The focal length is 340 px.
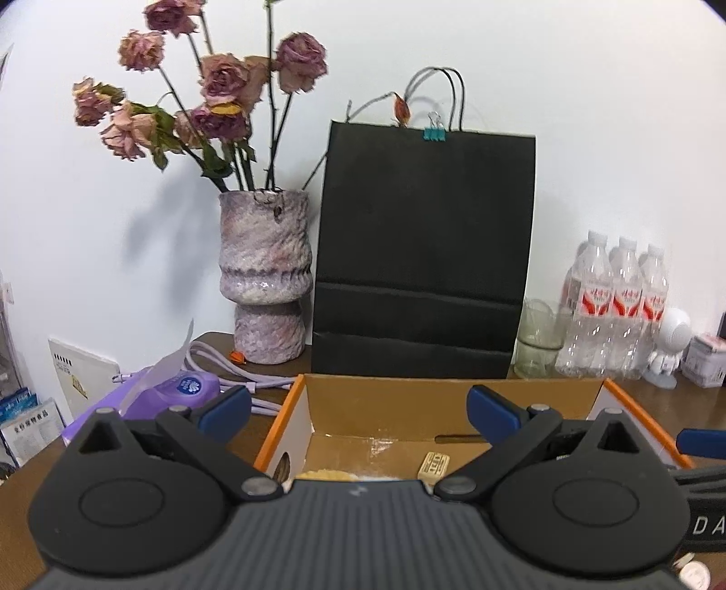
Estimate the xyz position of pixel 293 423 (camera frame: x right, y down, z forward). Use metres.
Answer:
(-0.055, 0.099, 0.265)

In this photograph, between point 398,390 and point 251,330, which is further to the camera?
point 251,330

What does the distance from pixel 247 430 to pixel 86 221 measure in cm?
71.0

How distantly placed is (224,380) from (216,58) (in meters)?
0.381

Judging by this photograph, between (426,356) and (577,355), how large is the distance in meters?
0.261

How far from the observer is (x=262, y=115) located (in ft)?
1.560

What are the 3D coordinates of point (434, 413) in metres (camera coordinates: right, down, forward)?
(0.074, 0.107, 0.317)

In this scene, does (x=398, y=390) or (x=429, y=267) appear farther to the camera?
(x=429, y=267)

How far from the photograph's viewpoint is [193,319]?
0.615m

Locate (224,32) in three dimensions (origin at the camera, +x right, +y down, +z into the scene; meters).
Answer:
(-0.248, -0.499, 0.435)

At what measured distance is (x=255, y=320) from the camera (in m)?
0.455

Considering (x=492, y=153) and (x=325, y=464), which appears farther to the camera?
(x=492, y=153)

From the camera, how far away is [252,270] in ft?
1.362

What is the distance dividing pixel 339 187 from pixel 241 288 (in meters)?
0.180

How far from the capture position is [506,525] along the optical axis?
0.148ft

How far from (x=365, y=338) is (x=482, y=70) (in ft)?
1.434

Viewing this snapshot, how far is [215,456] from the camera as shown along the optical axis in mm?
68

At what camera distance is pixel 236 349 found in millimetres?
484

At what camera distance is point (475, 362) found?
406mm

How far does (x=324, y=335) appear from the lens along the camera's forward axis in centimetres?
43.0

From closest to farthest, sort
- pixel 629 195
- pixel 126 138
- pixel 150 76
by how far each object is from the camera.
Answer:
pixel 126 138 → pixel 629 195 → pixel 150 76

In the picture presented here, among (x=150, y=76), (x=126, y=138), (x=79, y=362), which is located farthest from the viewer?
(x=79, y=362)

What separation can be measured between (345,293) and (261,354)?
15.7 cm
